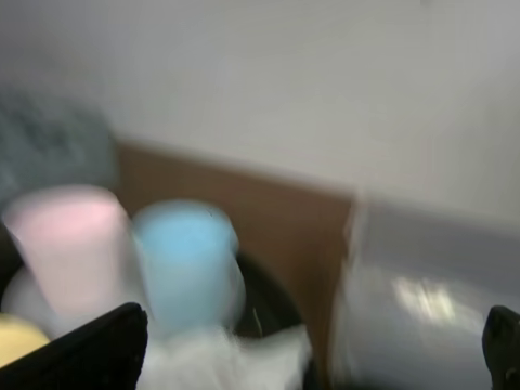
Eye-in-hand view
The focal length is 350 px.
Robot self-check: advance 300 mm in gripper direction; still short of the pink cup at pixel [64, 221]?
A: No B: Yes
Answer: A
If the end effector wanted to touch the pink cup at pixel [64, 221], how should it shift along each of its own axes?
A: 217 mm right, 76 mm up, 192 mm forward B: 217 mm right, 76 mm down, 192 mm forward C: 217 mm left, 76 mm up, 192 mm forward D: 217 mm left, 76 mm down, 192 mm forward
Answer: D
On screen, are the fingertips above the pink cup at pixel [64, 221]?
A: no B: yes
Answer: A
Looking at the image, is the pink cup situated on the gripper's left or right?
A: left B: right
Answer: A
